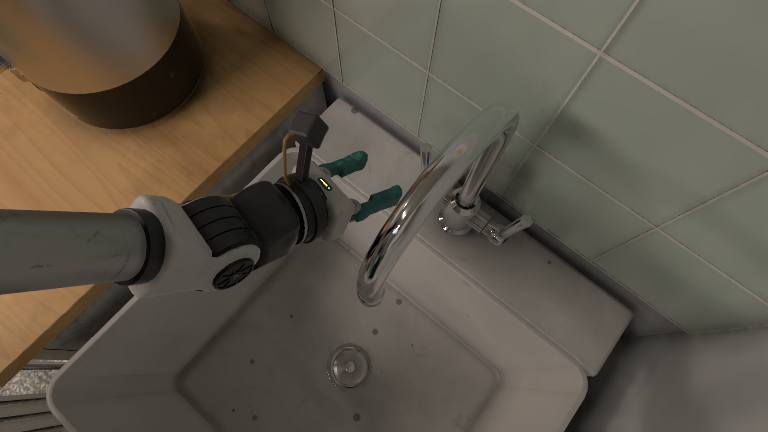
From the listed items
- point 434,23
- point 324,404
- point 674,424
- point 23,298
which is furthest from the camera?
point 324,404

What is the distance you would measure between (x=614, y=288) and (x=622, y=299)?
0.082 ft

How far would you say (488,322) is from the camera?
69.8cm

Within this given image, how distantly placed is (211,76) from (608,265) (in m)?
0.645

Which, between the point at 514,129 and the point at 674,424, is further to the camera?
the point at 674,424

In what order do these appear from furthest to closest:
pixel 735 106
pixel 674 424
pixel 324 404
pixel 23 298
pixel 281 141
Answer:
pixel 324 404 → pixel 281 141 → pixel 23 298 → pixel 674 424 → pixel 735 106

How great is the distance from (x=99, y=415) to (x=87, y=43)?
1.627 ft

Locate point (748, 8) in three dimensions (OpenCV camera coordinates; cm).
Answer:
(21.3, -12.1, 25.4)

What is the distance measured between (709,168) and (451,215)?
0.984 feet

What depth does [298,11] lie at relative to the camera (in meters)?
0.608

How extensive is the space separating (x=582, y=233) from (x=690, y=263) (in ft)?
0.399

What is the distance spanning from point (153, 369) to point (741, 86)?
0.883 metres

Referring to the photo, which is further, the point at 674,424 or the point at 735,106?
the point at 674,424

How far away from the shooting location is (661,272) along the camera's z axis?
505 mm

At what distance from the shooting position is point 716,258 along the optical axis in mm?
428

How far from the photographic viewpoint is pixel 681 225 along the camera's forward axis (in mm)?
425

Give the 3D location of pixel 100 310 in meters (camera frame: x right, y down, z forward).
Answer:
(-0.417, 0.139, 0.637)

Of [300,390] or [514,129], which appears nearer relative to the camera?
[514,129]

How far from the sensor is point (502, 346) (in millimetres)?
744

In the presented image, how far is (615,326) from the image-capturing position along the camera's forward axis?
1.982 ft

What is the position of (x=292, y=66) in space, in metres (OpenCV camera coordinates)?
(-0.146, -0.239, 0.692)

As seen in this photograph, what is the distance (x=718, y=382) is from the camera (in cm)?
45.6

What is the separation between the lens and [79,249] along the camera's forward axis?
0.808 ft
